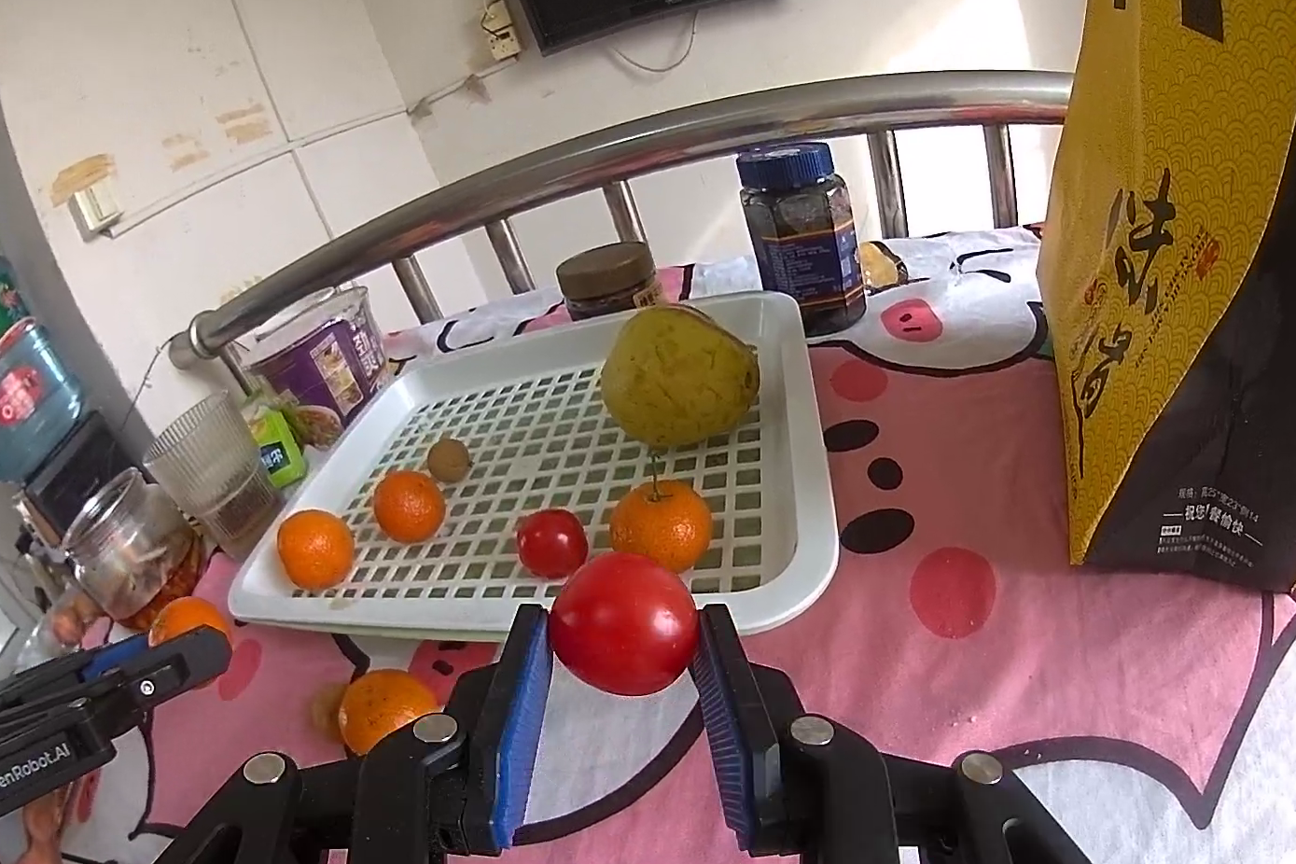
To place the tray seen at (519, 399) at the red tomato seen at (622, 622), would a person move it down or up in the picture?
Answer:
Down
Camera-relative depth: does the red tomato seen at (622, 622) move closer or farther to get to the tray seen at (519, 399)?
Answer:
Farther
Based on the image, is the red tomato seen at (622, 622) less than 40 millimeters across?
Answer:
Yep
